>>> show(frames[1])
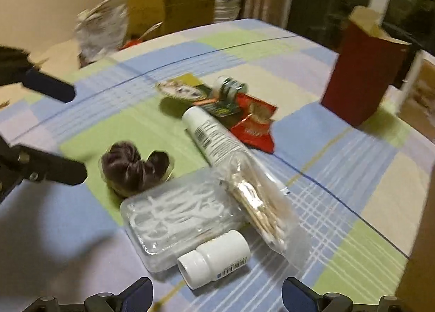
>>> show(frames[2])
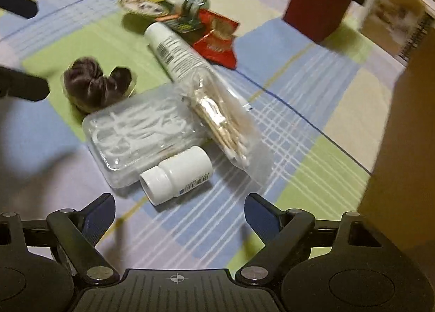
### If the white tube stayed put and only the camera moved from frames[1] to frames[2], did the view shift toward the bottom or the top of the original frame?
the bottom

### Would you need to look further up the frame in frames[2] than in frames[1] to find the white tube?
yes

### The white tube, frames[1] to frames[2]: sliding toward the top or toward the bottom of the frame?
toward the top

